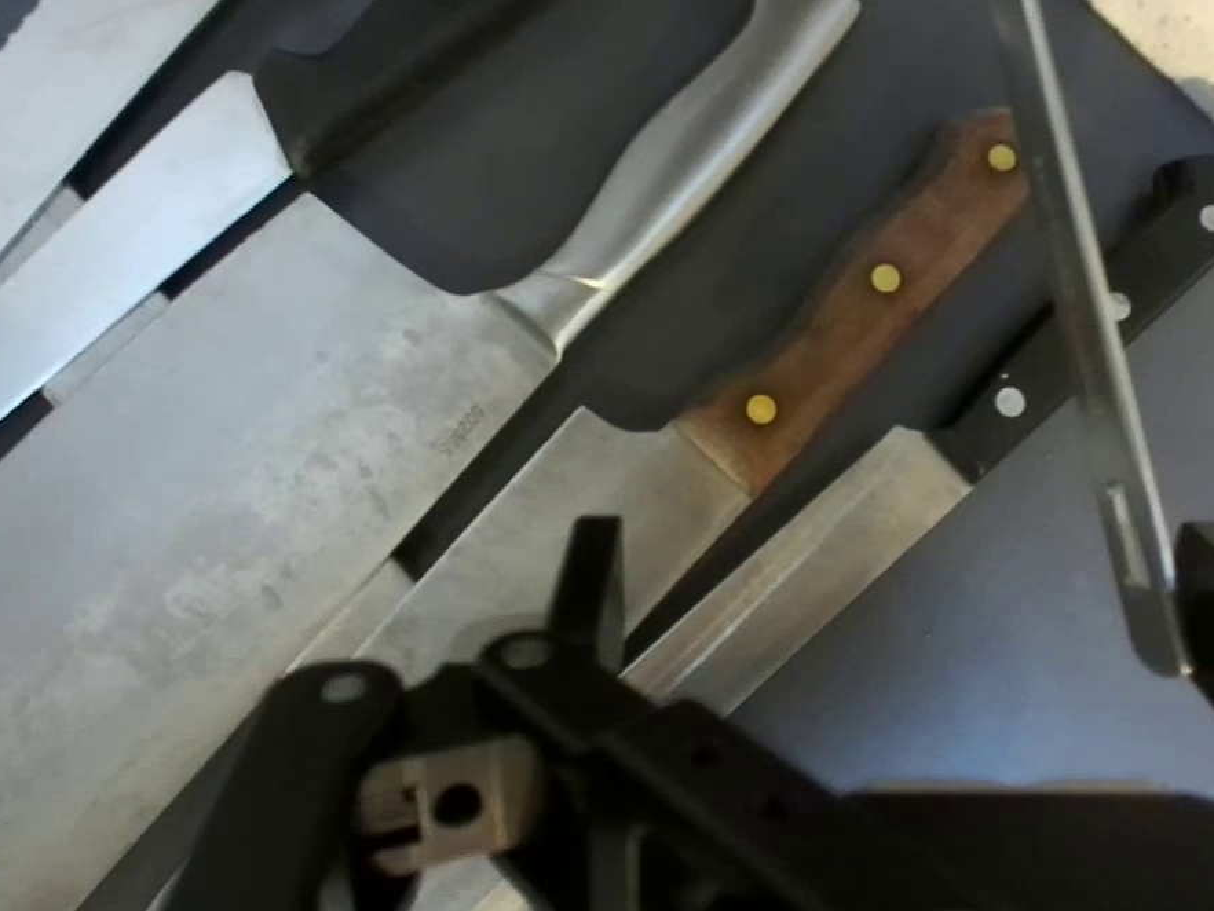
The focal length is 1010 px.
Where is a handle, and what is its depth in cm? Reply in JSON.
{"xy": [694, 143], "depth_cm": 24.6}
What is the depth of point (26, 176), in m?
0.24
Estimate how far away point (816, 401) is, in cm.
23.3
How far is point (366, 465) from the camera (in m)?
0.23
